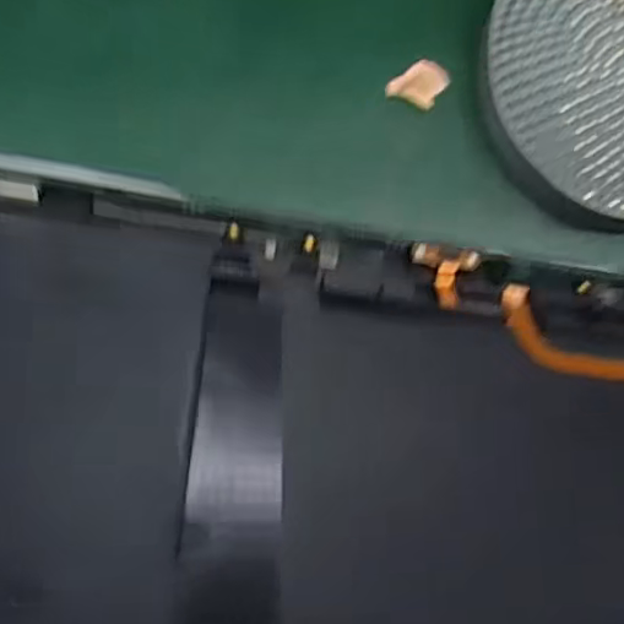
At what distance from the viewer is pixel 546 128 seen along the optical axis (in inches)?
10.09

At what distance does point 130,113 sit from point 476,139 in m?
0.123

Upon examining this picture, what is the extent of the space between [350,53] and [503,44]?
5.6cm

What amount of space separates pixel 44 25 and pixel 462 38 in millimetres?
147

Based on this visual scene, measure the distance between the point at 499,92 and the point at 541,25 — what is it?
3.7cm

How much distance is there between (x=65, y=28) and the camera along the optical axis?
10.36 inches

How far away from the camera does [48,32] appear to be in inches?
10.33

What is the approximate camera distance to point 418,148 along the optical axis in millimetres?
265

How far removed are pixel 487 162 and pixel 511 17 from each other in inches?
2.03

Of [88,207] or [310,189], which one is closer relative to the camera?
[88,207]

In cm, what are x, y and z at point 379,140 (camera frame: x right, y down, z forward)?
(2.6, -6.2, 26.4)

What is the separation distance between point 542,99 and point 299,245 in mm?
161

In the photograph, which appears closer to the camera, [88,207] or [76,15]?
[88,207]

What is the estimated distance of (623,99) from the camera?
260mm

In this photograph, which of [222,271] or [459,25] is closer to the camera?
[222,271]

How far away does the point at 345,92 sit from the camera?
265mm

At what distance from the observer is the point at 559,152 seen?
256 mm

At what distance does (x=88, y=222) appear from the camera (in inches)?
5.30

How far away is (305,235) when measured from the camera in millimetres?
139

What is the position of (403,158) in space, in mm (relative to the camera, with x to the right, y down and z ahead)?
(35, -56, 264)

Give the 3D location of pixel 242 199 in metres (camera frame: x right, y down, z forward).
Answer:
(-0.023, -0.038, 0.252)
